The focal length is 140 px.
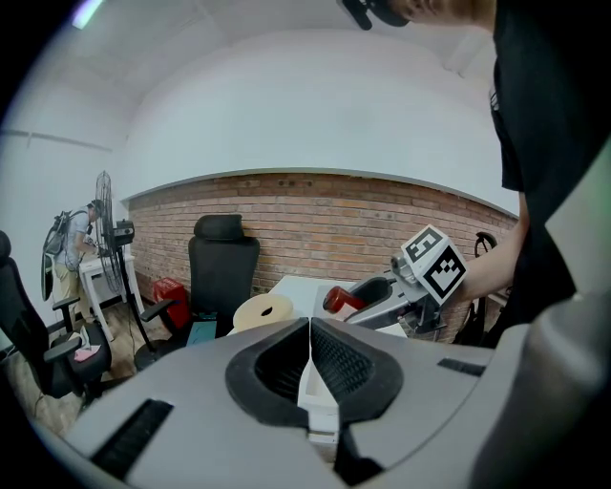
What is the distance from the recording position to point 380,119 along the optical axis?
2.130 feet

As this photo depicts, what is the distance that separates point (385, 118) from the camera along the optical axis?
644mm

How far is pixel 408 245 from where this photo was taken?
8.08 inches

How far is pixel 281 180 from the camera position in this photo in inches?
36.11

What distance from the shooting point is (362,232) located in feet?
2.962

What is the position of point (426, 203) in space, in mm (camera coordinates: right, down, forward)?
(838, -287, 821)

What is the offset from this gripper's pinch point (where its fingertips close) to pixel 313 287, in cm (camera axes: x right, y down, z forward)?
(3.4, 20.5, 73.0)

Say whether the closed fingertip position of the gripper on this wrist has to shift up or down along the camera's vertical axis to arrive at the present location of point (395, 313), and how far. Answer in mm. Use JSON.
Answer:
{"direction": "down", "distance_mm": 47}

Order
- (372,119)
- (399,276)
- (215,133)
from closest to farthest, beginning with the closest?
(399,276) → (372,119) → (215,133)

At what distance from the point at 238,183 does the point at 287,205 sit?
0.422 meters

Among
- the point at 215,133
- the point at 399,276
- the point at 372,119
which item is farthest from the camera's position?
the point at 215,133

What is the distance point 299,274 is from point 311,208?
456 millimetres

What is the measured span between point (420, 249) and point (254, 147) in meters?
0.983

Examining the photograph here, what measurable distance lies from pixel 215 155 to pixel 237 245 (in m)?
0.660

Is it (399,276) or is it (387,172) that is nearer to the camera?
(399,276)

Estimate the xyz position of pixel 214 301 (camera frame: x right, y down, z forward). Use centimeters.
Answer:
(-63.3, 38.9, 85.3)

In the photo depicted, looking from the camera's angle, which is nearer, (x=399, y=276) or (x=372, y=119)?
(x=399, y=276)

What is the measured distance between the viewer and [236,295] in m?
0.864

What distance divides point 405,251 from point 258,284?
1.023 metres

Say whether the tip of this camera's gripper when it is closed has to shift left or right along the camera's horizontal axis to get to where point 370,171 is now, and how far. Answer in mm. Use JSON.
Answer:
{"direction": "right", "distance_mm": 350}

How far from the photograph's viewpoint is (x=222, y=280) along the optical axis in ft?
2.832

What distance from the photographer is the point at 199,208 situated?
102.1cm

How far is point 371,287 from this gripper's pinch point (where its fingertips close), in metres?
0.173

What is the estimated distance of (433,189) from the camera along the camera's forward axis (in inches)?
31.33

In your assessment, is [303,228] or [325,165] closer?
[325,165]

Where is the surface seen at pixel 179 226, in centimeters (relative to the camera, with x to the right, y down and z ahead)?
(-116.2, -16.5, 106.8)

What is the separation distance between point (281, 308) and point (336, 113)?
1.058 meters
